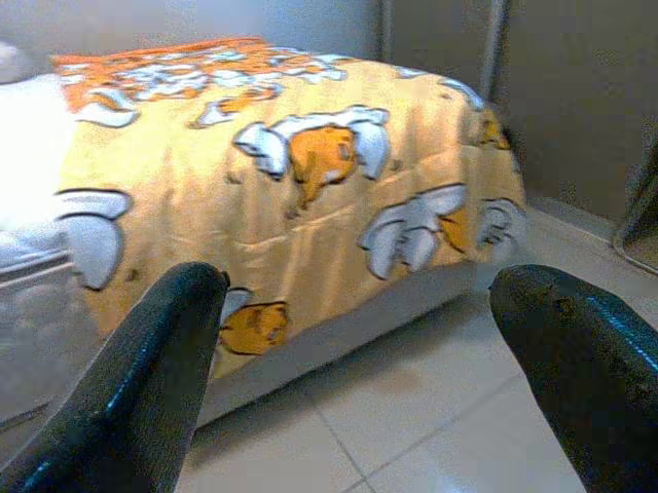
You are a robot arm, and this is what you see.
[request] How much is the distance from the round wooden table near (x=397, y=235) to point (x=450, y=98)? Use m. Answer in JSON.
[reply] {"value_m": null}
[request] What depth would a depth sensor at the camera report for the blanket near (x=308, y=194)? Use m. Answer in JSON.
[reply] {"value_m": 0.734}
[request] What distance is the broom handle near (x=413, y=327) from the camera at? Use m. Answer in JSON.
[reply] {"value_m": null}
